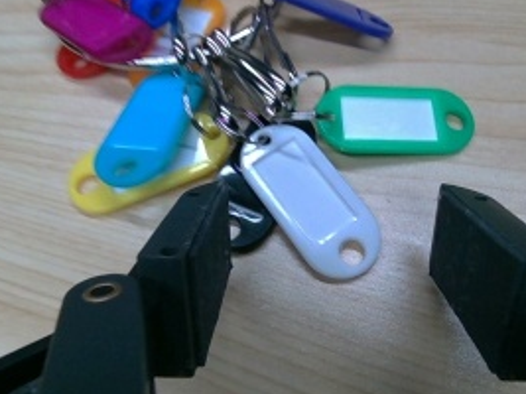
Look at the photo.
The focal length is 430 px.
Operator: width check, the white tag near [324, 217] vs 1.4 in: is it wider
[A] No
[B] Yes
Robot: [A] No
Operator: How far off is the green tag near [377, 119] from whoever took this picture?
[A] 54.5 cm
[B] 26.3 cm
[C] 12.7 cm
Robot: [C] 12.7 cm
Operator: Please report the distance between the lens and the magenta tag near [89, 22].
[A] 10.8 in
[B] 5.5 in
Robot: [B] 5.5 in
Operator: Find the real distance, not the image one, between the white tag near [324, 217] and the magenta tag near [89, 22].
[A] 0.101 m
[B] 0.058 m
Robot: [A] 0.101 m
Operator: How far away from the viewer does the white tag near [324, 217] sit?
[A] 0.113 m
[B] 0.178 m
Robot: [A] 0.113 m
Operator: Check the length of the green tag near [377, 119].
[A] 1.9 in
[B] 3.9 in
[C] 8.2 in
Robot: [A] 1.9 in
